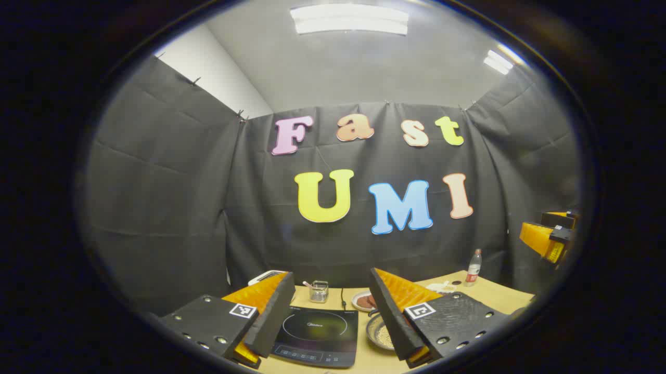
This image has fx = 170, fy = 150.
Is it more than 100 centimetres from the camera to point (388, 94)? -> Yes.
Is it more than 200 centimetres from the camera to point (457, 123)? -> No.
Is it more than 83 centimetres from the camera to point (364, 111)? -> Yes.
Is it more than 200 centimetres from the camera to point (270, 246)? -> No.
